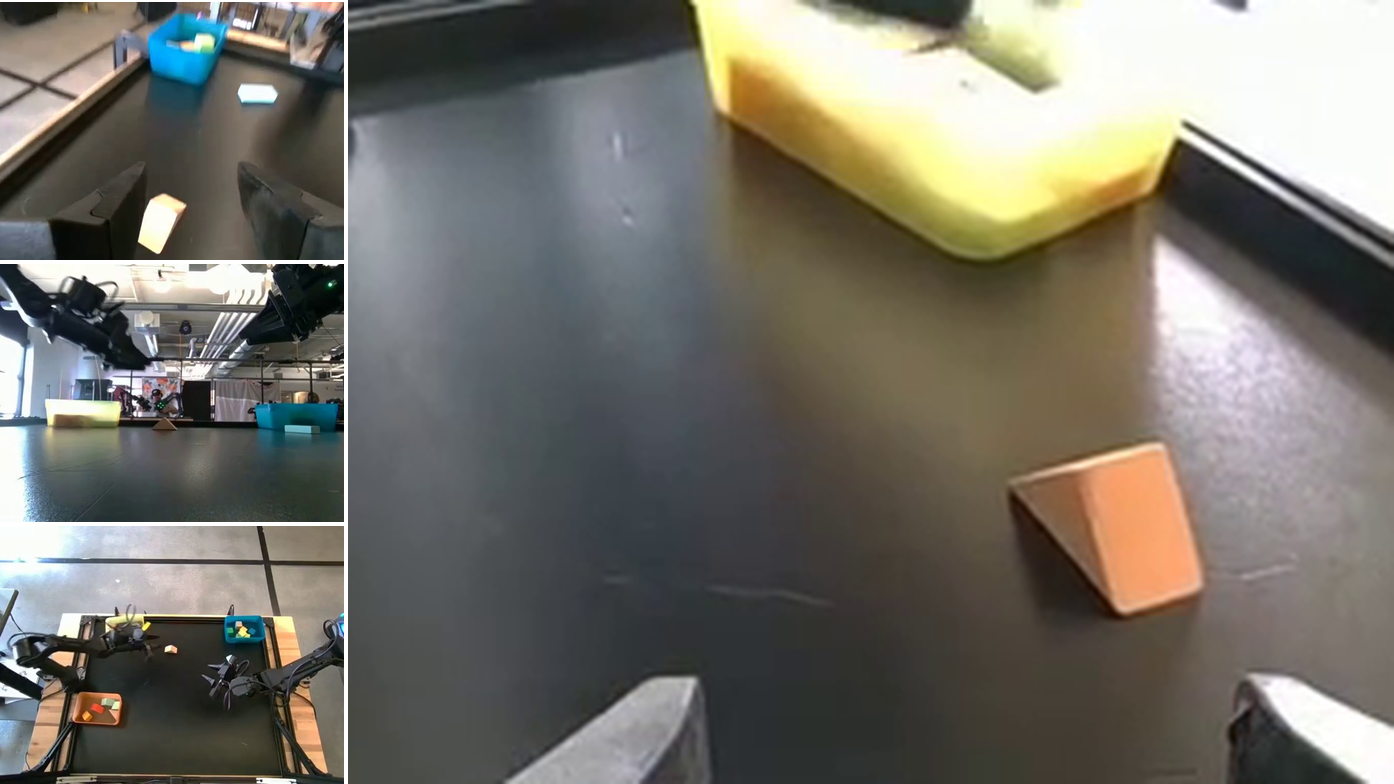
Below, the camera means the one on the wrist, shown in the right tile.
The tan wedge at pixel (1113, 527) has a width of 3.5 cm.
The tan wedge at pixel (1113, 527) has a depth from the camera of 35.5 cm.
